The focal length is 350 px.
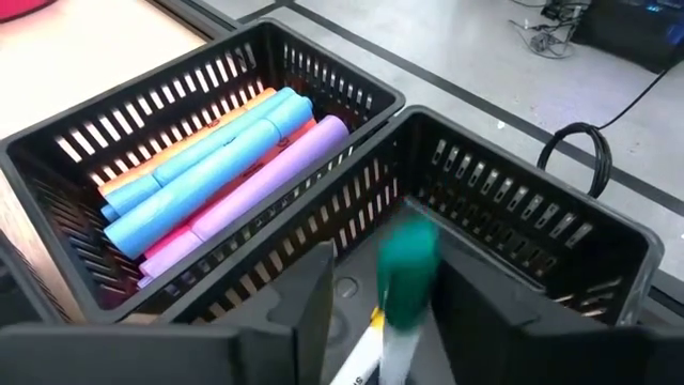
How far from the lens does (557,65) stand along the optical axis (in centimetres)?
167.8

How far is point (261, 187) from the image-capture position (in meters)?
0.16

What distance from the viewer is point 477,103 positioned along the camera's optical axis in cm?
151.3

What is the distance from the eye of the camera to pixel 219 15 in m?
0.28

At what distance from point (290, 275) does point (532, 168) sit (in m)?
0.12

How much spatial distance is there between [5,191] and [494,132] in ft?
4.86

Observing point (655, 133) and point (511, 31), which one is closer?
point (655, 133)

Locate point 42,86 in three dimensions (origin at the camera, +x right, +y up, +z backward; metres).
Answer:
(-0.227, 0.081, -0.257)

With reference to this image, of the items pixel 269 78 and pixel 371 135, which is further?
pixel 269 78

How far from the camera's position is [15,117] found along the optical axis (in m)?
0.24

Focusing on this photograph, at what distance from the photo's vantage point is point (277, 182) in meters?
0.17

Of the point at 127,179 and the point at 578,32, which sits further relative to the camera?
the point at 578,32

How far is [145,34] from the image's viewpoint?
0.30 metres

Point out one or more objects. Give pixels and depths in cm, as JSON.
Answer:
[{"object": "teal-capped marker", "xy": [404, 280], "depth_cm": 9.2}, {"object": "basket", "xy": [556, 231], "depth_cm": 14.6}]

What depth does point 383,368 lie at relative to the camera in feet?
0.42

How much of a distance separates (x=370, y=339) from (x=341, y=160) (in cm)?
7.7

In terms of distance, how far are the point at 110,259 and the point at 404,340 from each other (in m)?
0.13

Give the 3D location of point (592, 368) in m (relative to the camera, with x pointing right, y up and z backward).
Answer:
(0.032, -0.022, -0.043)
